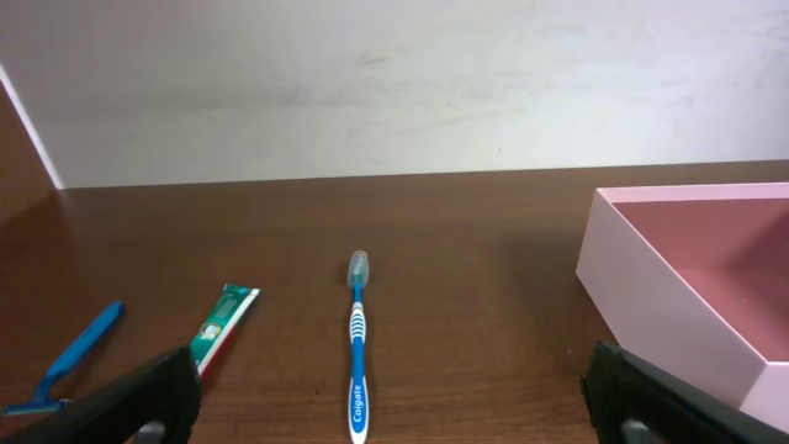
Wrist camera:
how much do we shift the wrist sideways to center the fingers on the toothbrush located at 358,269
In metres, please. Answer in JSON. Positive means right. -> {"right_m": -0.04}
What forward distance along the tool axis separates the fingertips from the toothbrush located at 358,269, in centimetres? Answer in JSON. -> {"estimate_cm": 26}
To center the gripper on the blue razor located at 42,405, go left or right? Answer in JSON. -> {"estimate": "left"}
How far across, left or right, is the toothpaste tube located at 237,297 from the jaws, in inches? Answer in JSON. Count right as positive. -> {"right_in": -6}
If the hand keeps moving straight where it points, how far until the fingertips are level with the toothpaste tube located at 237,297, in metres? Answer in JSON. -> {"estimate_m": 0.23}
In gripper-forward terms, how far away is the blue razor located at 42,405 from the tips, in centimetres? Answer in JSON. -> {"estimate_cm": 12}
